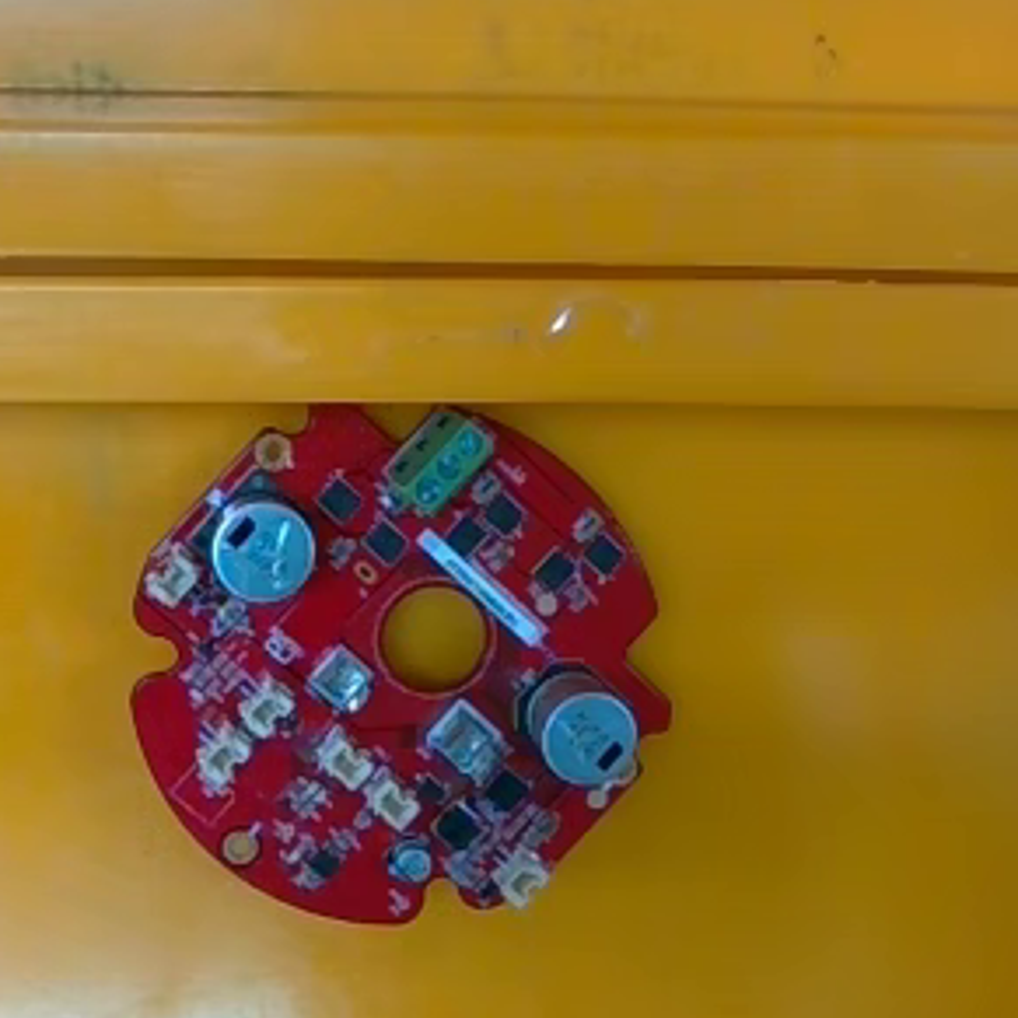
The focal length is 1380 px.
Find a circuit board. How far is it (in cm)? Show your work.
Location: (400, 659)
Edge pixels: (217, 858), (575, 474)
Apparent size = √((575 − 217)² + (858 − 474)²) = 525 px
True size ≈ 9.2 cm
Distance = focal length × true size ÷ apparent size = 1380 × 9.2 ÷ 525 = 24.2 cm
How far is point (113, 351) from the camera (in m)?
0.17
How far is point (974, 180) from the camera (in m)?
0.16
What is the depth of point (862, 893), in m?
0.27
